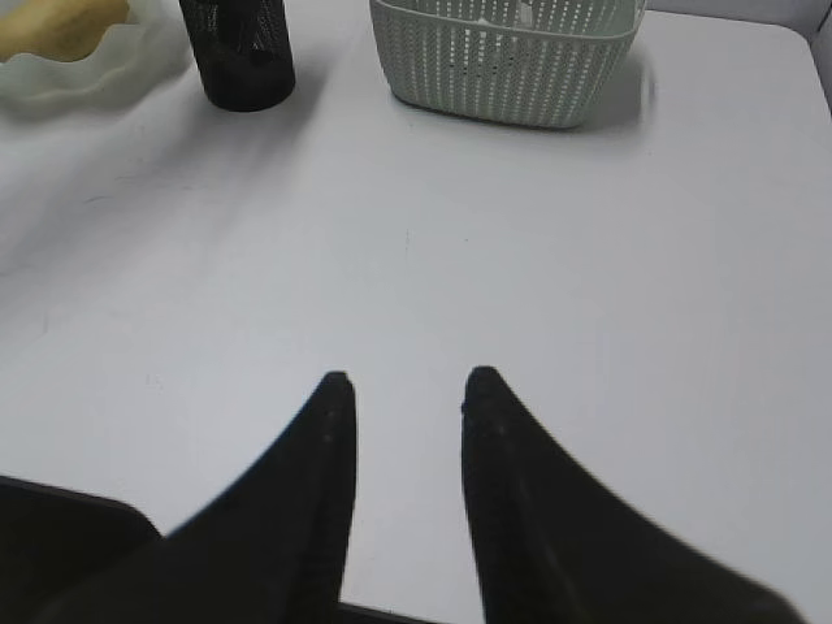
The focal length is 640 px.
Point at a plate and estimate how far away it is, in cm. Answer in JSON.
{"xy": [78, 65], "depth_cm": 49.7}
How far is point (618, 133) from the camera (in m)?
0.501
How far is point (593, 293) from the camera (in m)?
0.406
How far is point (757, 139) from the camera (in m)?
0.498
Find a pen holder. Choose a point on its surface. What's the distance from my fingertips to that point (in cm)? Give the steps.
Where the fingertips would meet: at (412, 422), depth ≈ 12.1 cm
Pen holder: at (241, 52), depth ≈ 47.8 cm
Ahead = object depth - fingertip depth = 47.8 - 12.1 = 35.7 cm
Right of the fingertips ≈ -13.1 cm
Down from the fingertips ≈ -20.1 cm
Straight-line distance = sqrt(ahead^2 + right^2 + down^2) = sqrt(35.7^2 + (-13.1)^2 + (-20.1)^2) = 43.0 cm
